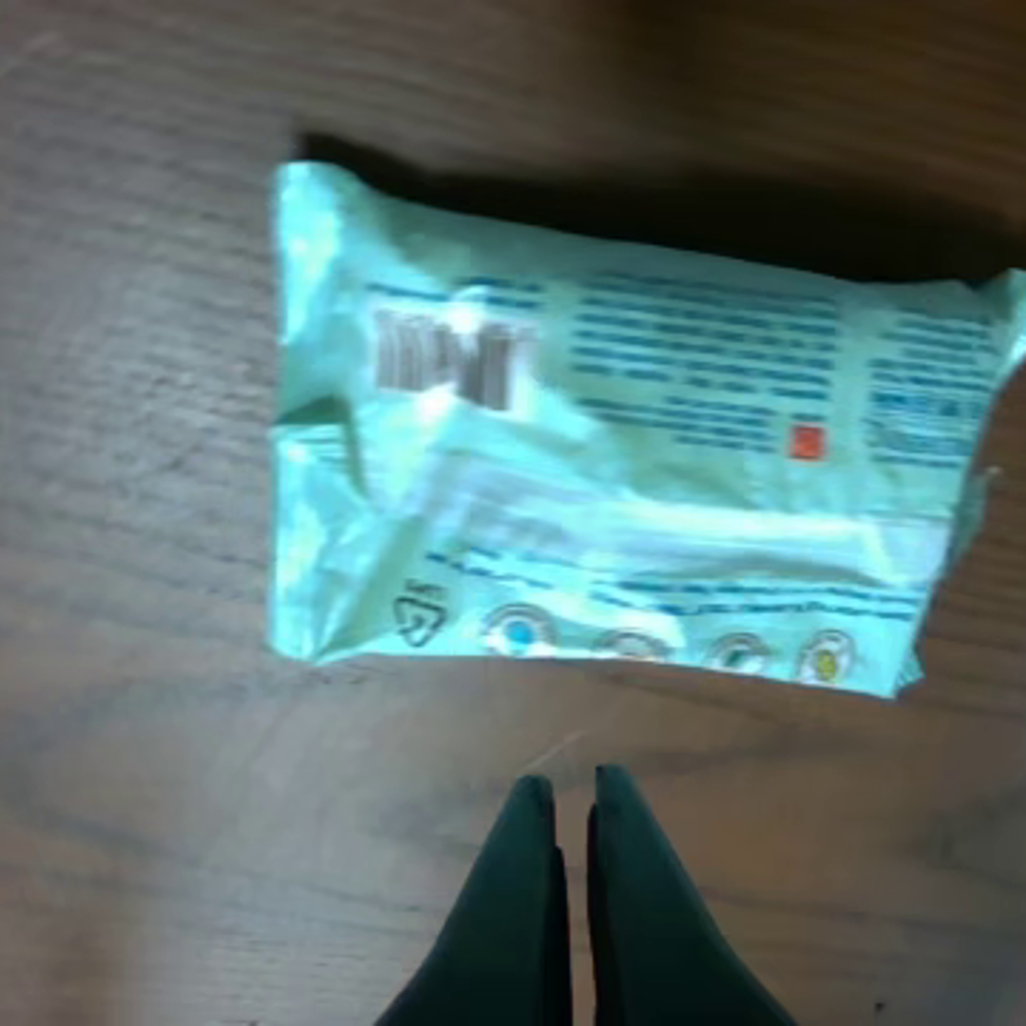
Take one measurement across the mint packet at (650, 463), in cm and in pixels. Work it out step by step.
Physical span ≈ 11.9 cm
Edges: (276, 406), (978, 514)
Span in the image = √((978 - 276)² + (514 - 406)²) = 710 px
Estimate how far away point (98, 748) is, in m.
0.202
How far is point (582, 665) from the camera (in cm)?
20.4
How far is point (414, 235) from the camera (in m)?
0.138
